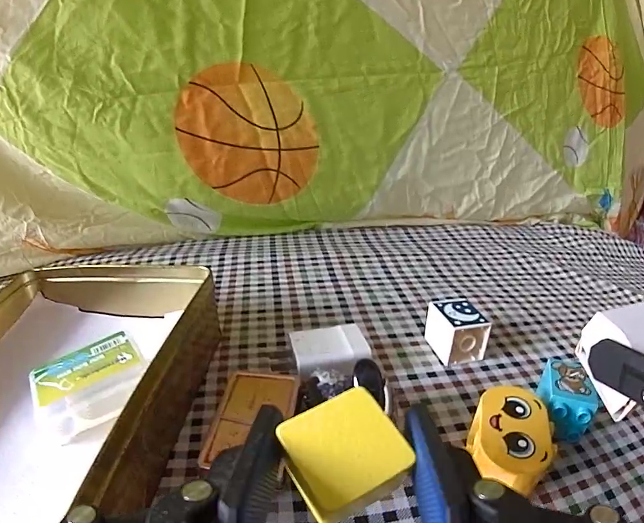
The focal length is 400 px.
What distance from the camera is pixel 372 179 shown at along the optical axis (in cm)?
45.6

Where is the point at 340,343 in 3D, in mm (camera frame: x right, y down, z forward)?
(11, 52, 244)

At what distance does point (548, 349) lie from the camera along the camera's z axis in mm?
267

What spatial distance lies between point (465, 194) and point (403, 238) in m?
0.11

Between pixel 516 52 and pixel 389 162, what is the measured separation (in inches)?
9.74

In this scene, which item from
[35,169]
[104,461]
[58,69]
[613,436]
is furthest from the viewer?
[35,169]

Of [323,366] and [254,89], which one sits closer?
[323,366]

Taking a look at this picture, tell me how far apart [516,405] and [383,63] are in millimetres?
379

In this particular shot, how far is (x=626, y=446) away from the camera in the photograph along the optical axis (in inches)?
6.68

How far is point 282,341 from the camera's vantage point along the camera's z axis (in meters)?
0.28

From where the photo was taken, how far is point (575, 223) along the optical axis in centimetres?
55.2

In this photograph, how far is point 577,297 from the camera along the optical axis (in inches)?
13.78

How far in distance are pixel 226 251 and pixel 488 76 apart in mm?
391

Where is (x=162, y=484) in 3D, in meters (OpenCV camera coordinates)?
(-0.082, 0.108, 0.162)

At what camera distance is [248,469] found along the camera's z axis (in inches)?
3.21

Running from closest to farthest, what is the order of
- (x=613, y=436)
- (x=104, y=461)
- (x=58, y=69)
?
(x=104, y=461) → (x=613, y=436) → (x=58, y=69)

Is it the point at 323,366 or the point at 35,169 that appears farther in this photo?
the point at 35,169

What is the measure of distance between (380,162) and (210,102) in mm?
204

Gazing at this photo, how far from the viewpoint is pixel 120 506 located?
0.12 m

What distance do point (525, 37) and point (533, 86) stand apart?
7.4cm

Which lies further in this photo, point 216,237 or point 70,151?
point 216,237

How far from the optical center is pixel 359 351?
23.6cm

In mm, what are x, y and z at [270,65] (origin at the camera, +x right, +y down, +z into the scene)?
(-55, -208, 376)
